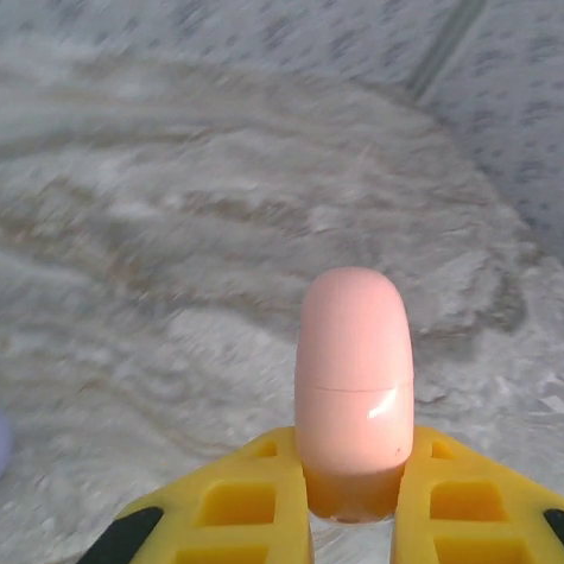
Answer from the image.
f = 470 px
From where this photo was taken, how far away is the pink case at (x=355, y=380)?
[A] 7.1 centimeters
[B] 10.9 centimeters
A
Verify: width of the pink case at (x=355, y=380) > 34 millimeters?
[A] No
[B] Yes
A
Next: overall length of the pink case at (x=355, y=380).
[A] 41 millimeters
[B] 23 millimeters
A
